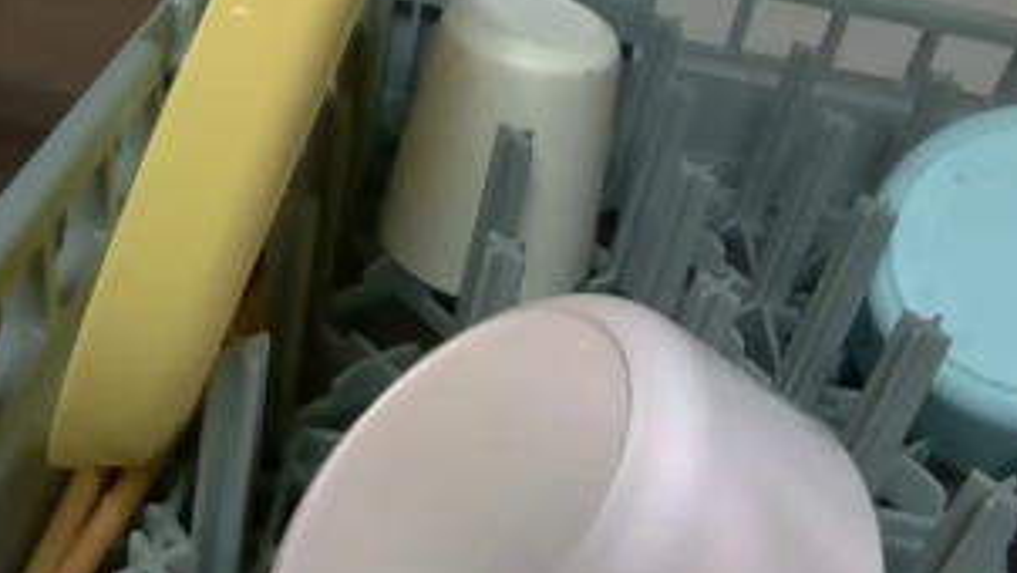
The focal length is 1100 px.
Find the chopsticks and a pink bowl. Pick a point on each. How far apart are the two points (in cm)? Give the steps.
Chopsticks: at (58, 557), depth: about 24.5 cm
Pink bowl: at (574, 524), depth: about 16.9 cm
Gap across the image: about 11.3 cm
Depth gap = 24.5 - 16.9 = 7.6 cm
Straight-line distance = sqrt(gap across the image^2 + depth gap^2) = sqrt(11.3^2 + 7.6^2) = 13.6 cm
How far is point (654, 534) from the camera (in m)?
0.165
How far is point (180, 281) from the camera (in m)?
0.182
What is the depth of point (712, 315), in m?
0.267
